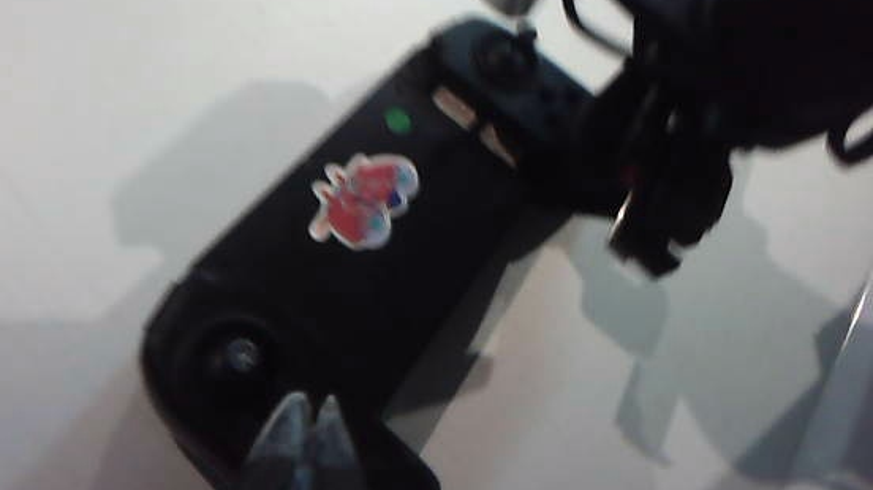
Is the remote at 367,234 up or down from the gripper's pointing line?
down
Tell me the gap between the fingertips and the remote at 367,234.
176 mm
